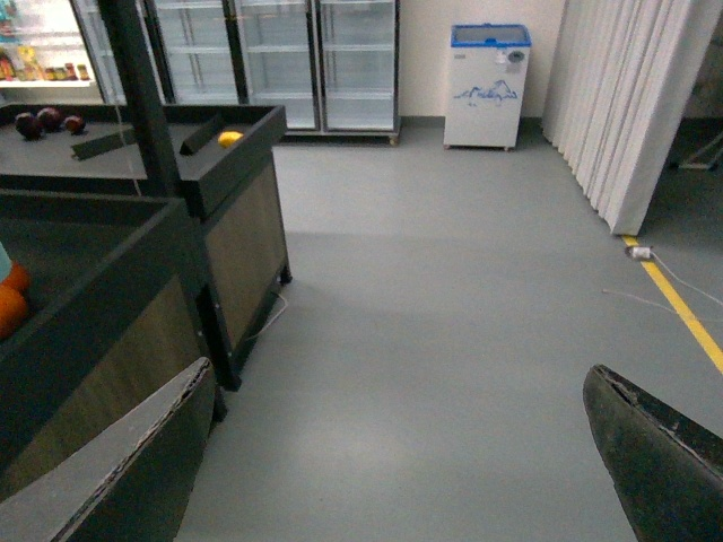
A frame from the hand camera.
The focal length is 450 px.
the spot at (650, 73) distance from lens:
180.2 cm
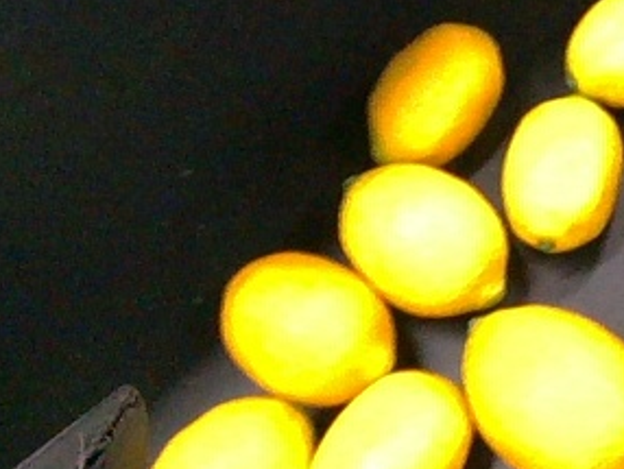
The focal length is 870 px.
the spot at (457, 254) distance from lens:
36.6 cm
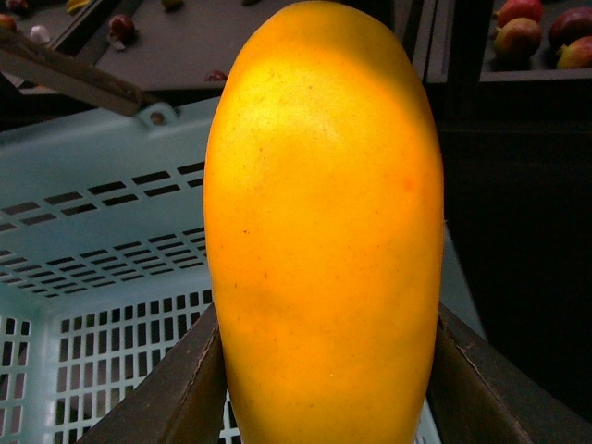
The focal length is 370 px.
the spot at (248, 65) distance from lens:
7.2 cm
